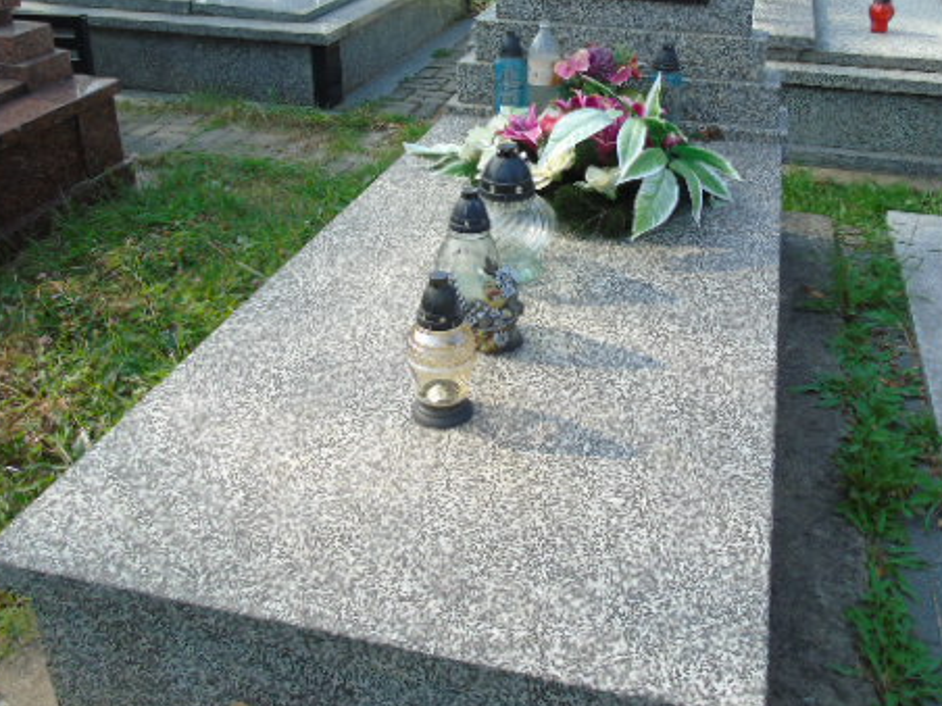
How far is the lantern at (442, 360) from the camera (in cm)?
150.1
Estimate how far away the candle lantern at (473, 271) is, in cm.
171.8
